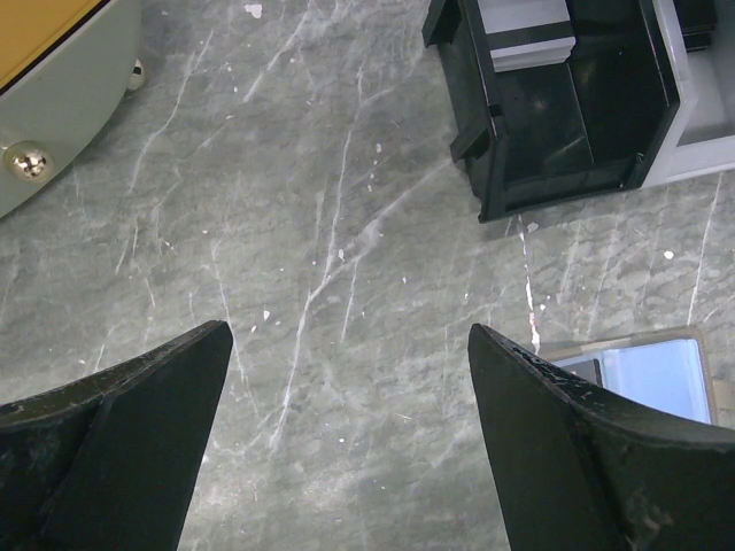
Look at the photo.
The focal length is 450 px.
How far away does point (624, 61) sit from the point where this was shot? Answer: It's roughly 293mm from the lens.
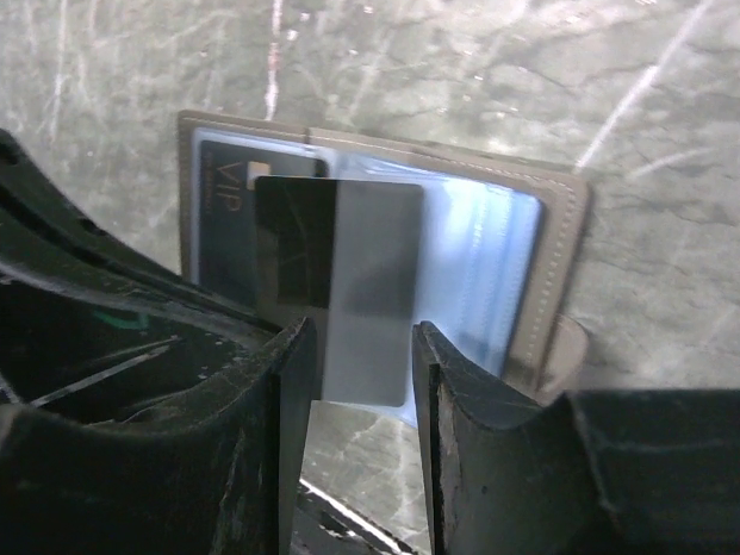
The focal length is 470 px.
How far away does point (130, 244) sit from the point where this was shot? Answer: It's roughly 280mm from the lens.
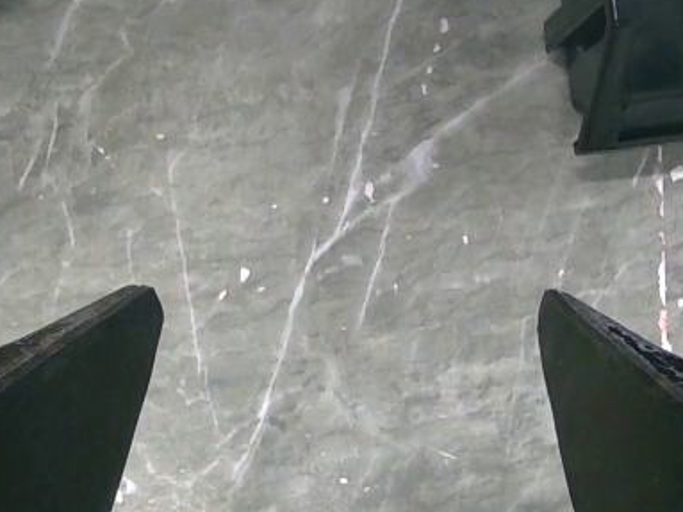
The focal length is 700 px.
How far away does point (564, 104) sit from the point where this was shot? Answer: It's roughly 315mm from the lens.
